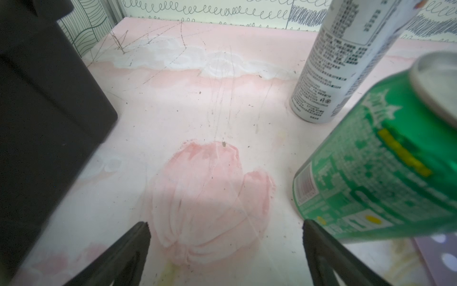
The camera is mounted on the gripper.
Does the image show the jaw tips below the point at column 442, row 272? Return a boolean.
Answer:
false
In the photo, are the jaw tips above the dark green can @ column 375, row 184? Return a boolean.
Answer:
false
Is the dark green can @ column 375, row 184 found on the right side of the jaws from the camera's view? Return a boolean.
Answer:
true
